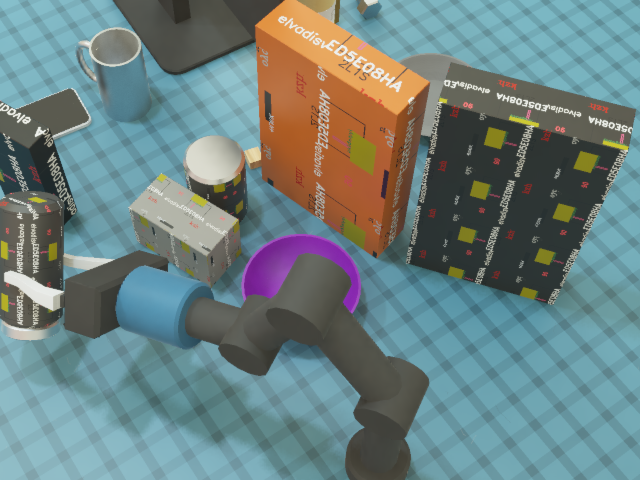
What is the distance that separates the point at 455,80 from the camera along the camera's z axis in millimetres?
969

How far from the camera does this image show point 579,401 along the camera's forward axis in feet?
3.710

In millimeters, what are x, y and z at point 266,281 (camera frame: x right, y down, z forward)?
(-65, 51, 1191)

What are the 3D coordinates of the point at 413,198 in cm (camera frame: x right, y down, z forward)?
(12.2, -5.4, 127.4)

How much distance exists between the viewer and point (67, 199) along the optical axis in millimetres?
1215

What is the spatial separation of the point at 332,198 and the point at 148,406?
0.330m

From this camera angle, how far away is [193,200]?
46.10 inches

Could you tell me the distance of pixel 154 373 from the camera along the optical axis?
1.136 meters

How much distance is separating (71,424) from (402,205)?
463 mm

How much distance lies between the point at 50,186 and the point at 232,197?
0.713 ft

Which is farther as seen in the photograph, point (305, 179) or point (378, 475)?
point (305, 179)

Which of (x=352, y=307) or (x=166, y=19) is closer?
(x=352, y=307)

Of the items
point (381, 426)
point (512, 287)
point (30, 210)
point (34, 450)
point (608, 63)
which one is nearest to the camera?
point (381, 426)

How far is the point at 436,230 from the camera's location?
1.140 meters

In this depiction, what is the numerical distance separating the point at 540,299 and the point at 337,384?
0.274m

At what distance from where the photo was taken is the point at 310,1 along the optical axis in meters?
1.269

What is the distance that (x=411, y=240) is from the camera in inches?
46.24

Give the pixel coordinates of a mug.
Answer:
(118,80)
